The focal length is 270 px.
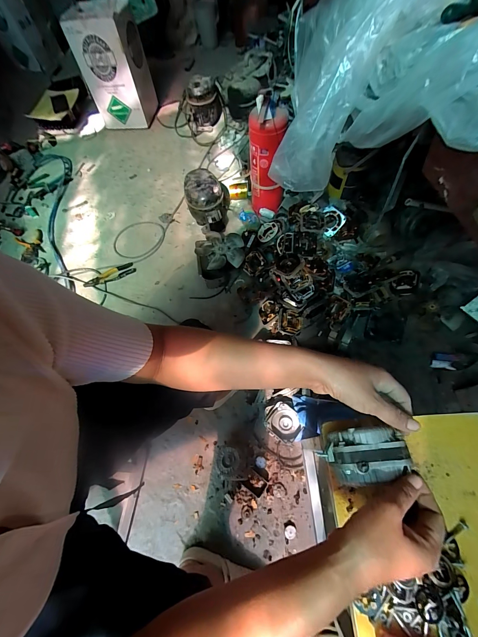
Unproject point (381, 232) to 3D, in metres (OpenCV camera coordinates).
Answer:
(0.506, -0.307, 0.995)

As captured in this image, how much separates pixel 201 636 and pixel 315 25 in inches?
37.14

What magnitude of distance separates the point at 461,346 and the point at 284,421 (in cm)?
60.6

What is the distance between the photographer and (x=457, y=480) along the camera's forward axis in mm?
361

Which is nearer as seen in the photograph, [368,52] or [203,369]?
[203,369]

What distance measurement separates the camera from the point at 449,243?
2.970 feet

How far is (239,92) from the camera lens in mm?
1297

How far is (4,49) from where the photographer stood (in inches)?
64.12

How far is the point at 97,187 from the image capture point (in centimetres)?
127.9

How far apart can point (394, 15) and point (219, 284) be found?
29.40 inches

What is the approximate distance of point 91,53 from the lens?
3.699ft

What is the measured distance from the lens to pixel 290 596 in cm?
23.8

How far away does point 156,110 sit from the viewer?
147.0 cm

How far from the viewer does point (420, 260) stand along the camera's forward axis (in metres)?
0.959

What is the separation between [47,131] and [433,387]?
2049 mm

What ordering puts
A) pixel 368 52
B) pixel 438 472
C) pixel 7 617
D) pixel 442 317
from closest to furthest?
1. pixel 7 617
2. pixel 438 472
3. pixel 368 52
4. pixel 442 317

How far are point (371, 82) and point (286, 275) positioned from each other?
47.5 centimetres

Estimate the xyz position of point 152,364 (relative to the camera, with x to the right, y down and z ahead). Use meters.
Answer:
(-0.107, 0.056, 0.330)

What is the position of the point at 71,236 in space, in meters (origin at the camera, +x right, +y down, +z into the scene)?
(-0.732, -0.357, 1.180)

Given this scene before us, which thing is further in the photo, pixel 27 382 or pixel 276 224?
pixel 276 224

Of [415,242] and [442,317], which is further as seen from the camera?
[415,242]

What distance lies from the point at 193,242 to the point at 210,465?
79.4 centimetres

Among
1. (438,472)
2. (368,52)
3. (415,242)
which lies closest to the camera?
(438,472)
